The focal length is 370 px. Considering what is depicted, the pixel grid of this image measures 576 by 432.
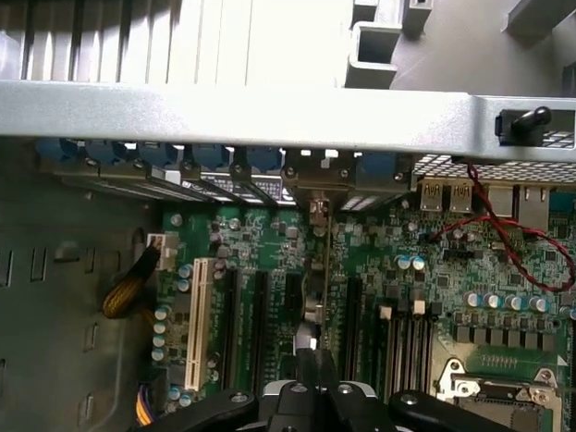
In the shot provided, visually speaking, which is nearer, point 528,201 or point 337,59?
point 528,201

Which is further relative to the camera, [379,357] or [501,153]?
[379,357]

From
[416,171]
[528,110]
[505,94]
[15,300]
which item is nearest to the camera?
[528,110]

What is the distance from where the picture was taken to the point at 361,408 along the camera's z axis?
95 mm

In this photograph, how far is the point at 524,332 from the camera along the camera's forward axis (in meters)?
0.229

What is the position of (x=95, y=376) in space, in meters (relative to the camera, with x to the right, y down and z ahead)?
(-0.108, 0.091, 0.200)

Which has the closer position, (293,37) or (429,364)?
(429,364)

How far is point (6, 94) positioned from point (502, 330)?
0.901 ft

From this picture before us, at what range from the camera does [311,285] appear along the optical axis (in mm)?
184

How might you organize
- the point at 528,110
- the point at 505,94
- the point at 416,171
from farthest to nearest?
the point at 505,94, the point at 416,171, the point at 528,110

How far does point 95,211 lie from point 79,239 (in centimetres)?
1.9

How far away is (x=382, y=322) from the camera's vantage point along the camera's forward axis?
8.86 inches

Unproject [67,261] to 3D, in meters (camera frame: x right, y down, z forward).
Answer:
(-0.106, 0.022, 0.172)

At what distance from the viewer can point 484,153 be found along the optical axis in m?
0.096

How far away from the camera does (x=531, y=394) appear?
0.228 meters

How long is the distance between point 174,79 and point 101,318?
18.3 centimetres

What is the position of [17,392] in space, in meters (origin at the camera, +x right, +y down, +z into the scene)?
(-0.112, 0.073, 0.146)

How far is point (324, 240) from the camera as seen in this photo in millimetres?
247

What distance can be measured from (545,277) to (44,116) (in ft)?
0.918

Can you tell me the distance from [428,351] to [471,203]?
9.8 centimetres

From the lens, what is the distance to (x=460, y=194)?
0.745 ft

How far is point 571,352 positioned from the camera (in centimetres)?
23.0

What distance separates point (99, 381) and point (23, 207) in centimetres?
11.4
